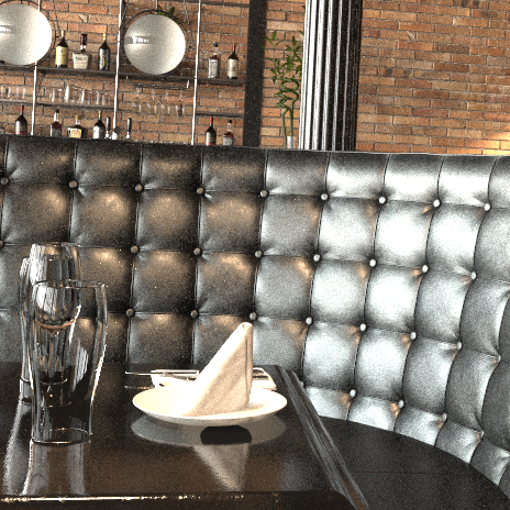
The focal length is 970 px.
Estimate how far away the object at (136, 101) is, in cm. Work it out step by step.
Endpoints: (136, 83), (136, 114)
True size ≈ 22.6 cm
Apparent size = 114 − 83 = 31 px
Distance from the camera = focal length × true size ÷ apparent size = 970 × 22.6 ÷ 31 = 707.2 cm
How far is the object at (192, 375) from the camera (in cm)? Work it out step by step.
Endpoints: (126, 373), (271, 377)
True size ≈ 25.7 cm
Apparent size = √((271 − 126)² + (377 − 373)²) = 145 px
Distance from the camera = focal length × true size ÷ apparent size = 970 × 25.7 ÷ 145 = 171.9 cm
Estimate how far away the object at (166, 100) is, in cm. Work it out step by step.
Endpoints: (166, 89), (167, 115)
True size ≈ 19.4 cm
Apparent size = √((167 − 166)² + (115 − 89)²) = 26 px
Distance from the camera = focal length × true size ÷ apparent size = 970 × 19.4 ÷ 26 = 723.8 cm
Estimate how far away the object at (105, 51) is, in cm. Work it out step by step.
Endpoints: (105, 30), (103, 71)
True size ≈ 30.0 cm
Apparent size = √((105 − 103)² + (71 − 30)²) = 41 px
Distance from the camera = focal length × true size ÷ apparent size = 970 × 30.0 ÷ 41 = 709.8 cm
